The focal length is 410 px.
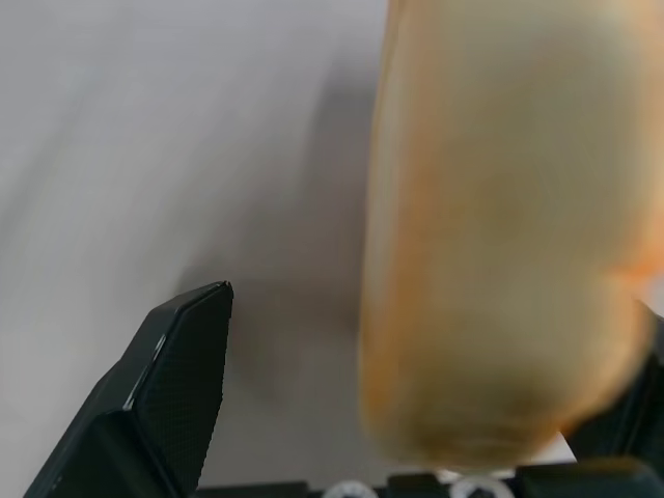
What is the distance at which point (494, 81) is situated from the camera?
64mm

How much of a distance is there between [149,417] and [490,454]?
5.4cm

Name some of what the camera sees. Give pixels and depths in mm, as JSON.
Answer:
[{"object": "orange snack", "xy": [508, 228], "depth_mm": 64}]

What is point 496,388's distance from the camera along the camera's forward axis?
0.06 metres

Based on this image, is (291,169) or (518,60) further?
(291,169)

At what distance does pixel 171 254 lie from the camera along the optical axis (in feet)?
0.35

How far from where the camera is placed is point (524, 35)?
6.3cm

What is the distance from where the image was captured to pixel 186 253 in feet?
0.35

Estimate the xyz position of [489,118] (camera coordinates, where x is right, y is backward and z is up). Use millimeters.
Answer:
(25, -64, 20)

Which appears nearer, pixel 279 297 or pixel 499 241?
pixel 499 241

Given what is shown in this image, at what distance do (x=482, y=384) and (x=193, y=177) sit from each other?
3.47 inches

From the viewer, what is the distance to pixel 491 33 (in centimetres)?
6.4

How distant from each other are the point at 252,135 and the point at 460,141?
70 mm

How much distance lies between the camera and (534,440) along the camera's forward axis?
6.5cm

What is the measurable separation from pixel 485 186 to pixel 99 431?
67mm

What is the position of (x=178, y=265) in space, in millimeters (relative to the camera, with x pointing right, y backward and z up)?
(-38, -107, -5)

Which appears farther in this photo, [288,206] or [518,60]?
[288,206]

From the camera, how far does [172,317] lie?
7.4cm
